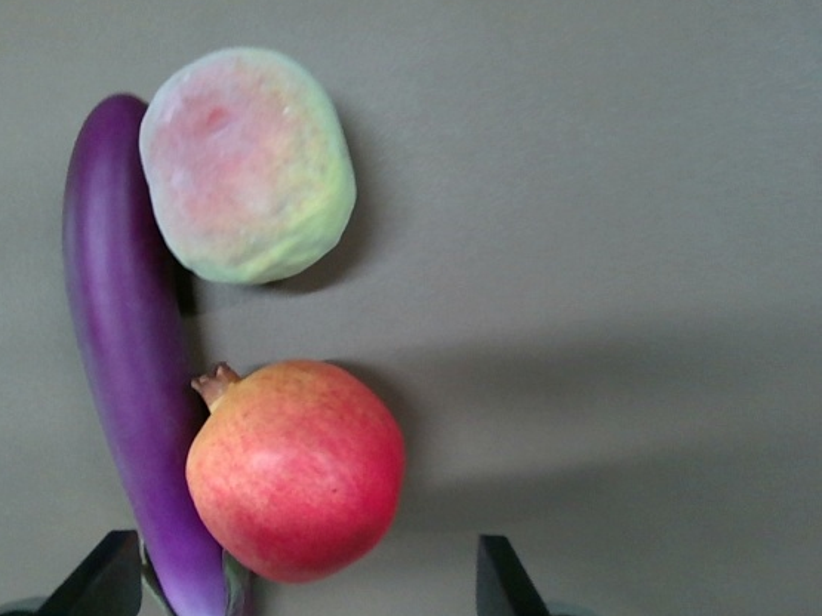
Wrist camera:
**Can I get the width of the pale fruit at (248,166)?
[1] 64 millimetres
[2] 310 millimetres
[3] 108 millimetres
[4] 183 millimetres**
1

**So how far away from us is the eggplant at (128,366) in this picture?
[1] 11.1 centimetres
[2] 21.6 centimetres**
2

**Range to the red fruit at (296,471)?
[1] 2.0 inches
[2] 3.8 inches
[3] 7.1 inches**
3

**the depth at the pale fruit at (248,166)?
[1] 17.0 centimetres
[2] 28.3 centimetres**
1

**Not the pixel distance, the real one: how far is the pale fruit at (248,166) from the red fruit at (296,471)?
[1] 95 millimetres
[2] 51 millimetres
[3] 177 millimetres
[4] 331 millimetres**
1

